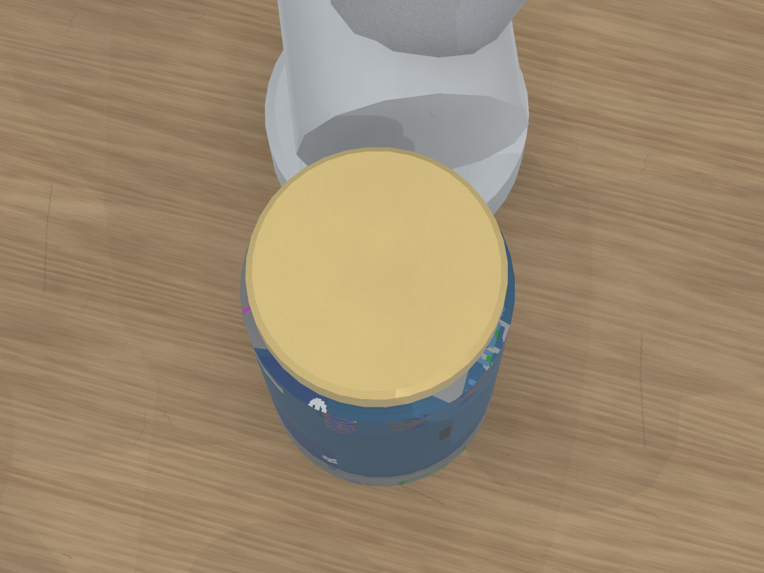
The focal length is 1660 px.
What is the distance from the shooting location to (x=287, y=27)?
0.527 m

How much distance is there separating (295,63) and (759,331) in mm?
215

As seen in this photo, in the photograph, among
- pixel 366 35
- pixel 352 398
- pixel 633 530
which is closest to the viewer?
pixel 352 398

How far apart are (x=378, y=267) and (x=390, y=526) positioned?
0.528 ft

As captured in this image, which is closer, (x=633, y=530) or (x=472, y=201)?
(x=472, y=201)

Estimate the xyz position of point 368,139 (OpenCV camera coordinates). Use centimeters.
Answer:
(-0.4, -4.6, 52.2)

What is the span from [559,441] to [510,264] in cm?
13.8

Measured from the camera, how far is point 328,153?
20.87 inches

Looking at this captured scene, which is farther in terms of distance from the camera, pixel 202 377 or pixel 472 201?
pixel 202 377

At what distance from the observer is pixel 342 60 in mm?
502

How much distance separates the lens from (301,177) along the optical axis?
1.570 feet

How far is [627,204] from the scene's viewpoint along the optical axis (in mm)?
634

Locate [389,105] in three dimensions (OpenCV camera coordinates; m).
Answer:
(0.002, -0.054, 0.497)

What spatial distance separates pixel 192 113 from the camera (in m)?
0.646

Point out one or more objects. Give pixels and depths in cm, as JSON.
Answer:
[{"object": "jar", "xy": [378, 312], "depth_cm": 46.8}]

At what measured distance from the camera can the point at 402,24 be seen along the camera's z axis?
48.2cm

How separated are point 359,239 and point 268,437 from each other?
159mm

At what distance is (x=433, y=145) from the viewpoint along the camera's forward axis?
0.536 metres
